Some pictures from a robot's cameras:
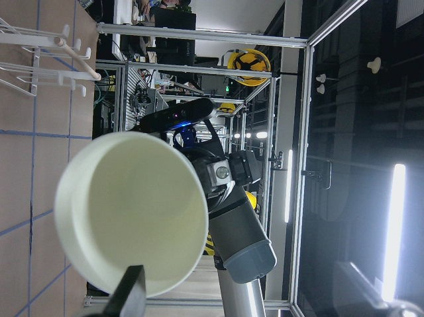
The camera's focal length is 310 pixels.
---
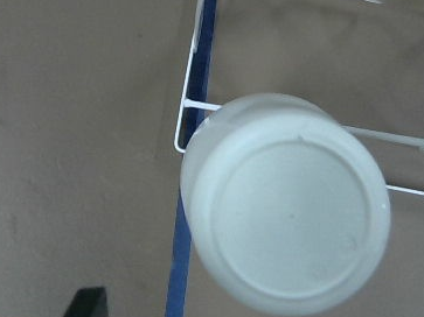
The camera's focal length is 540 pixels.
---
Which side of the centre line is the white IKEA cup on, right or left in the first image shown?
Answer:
left
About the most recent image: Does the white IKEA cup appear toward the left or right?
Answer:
right
